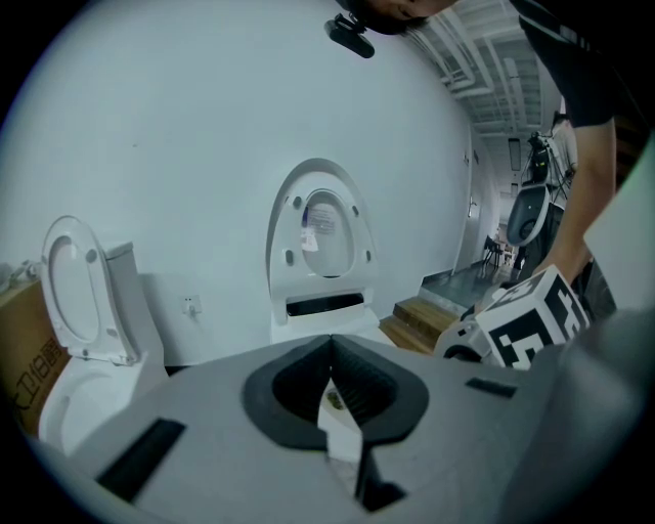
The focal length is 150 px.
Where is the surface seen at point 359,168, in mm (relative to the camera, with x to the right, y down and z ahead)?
(142, -428, 646)

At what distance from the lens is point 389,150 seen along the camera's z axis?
694mm

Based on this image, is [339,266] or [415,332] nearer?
[339,266]

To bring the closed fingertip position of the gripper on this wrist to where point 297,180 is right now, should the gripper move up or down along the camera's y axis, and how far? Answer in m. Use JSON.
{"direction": "up", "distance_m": 0.323}

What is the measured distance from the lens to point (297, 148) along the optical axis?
1.642 ft

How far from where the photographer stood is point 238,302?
57.8 cm

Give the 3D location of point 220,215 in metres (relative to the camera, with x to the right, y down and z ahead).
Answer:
(-0.374, -0.156, 0.459)

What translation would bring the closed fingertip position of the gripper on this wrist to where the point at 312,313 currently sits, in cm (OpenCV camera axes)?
(-6.0, 11.6, 36.5)

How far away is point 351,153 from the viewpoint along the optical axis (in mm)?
605

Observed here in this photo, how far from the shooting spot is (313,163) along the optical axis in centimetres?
49.8

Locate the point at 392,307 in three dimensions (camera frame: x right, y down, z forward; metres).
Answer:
(0.494, 0.366, 1.125)

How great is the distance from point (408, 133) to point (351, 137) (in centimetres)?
46.9

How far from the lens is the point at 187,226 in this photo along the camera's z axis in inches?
16.24

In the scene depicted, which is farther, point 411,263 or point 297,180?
point 411,263

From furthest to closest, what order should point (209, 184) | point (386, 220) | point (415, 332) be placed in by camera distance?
point (415, 332)
point (386, 220)
point (209, 184)

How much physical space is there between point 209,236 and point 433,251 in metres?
1.497

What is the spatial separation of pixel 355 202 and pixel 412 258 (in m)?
0.734

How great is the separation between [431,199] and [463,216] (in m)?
0.845

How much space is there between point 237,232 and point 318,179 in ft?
1.141

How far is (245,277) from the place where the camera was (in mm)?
564

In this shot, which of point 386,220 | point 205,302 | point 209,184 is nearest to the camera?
point 209,184

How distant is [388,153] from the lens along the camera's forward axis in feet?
2.278

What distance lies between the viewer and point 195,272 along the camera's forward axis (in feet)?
1.543

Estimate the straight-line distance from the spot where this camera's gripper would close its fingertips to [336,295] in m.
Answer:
0.435

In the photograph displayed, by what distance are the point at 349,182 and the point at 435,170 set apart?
0.891 meters

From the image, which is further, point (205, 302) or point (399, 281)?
point (399, 281)

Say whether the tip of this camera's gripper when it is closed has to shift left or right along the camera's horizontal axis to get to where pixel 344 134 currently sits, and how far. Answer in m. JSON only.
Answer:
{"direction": "right", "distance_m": 0.059}
